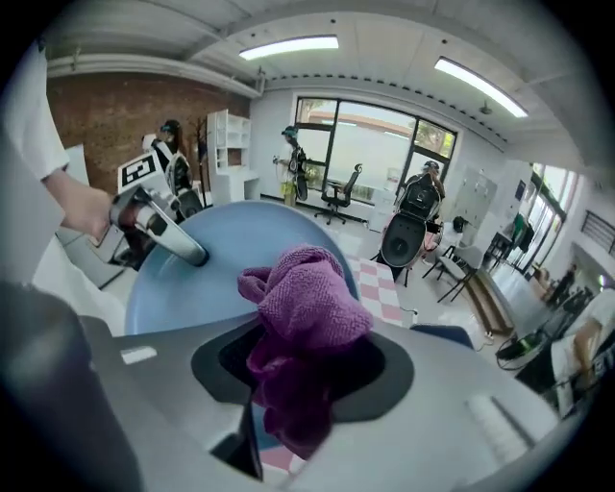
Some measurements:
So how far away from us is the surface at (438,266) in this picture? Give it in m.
2.12 meters.

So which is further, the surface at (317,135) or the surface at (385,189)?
The surface at (317,135).

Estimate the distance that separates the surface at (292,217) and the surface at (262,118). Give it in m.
4.15 meters.

